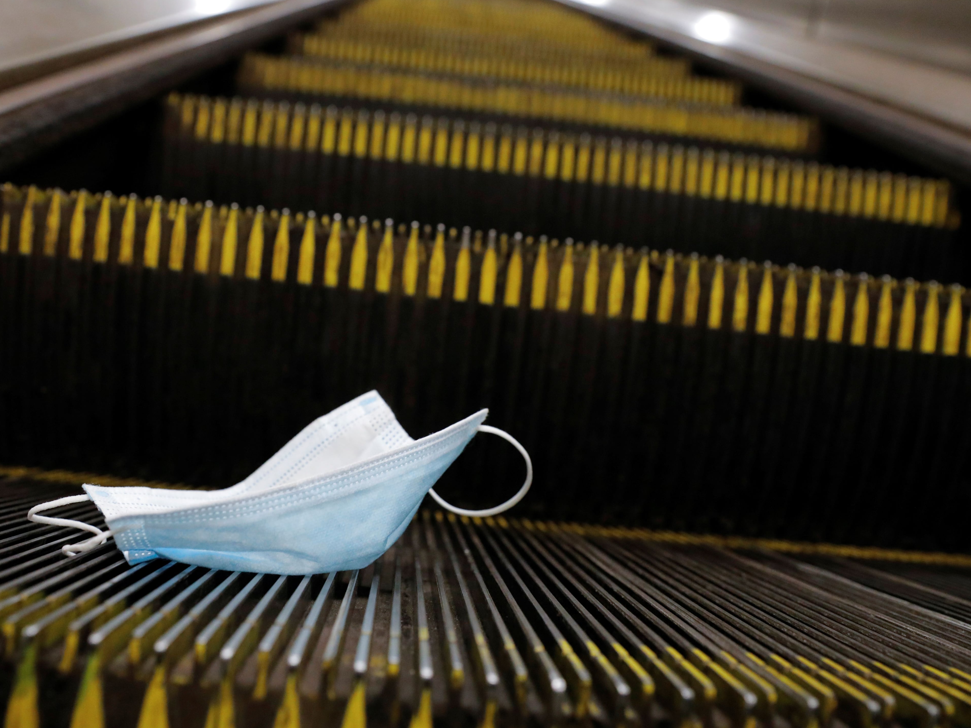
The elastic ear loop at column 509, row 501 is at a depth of 511 mm.
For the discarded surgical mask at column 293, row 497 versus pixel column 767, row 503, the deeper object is pixel column 767, row 503.
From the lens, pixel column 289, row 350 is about 624 mm away.
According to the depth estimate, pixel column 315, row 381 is 624 mm from the camera.
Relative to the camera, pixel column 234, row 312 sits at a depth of 622 mm.
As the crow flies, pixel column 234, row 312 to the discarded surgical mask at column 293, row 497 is 203 mm.
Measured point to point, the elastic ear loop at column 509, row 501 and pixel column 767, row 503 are 201 mm apart.
